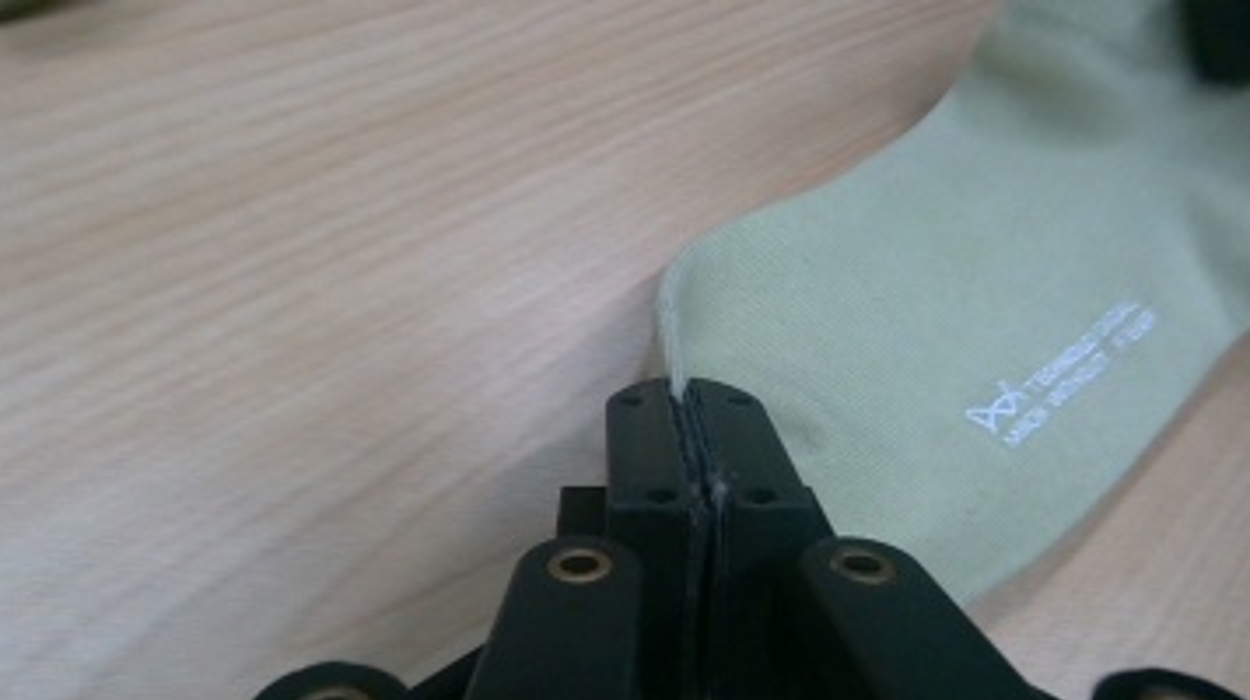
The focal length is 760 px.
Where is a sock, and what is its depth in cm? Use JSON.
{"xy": [950, 299], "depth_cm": 14.3}
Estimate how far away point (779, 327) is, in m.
0.129
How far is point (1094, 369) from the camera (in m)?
0.138
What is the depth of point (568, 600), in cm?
6.7
